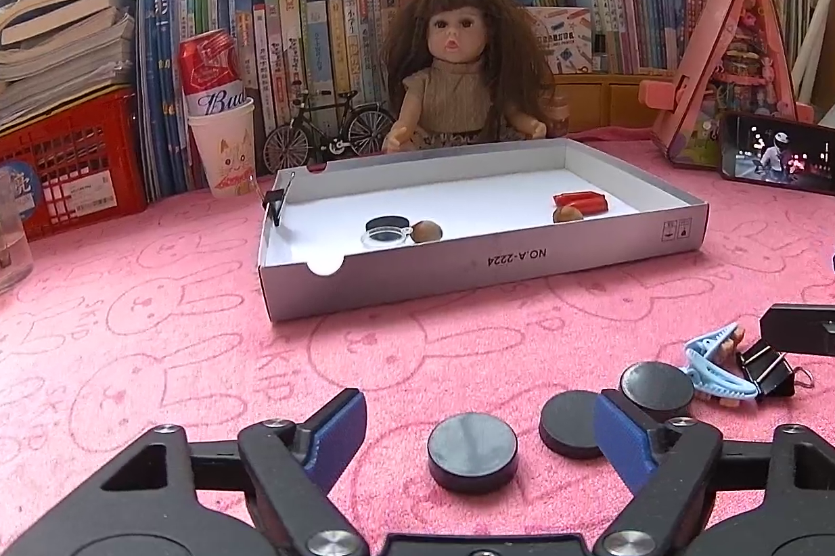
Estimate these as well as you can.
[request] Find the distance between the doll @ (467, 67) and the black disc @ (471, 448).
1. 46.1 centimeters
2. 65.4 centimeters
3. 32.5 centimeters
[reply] 1
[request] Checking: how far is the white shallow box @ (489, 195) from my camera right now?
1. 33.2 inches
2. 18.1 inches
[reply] 2
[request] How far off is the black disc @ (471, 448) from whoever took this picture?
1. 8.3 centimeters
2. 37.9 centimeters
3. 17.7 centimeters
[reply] 3
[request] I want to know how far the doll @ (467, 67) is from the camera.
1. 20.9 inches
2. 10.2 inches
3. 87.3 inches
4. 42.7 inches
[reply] 1
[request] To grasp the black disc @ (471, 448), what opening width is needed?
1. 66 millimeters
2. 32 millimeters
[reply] 2
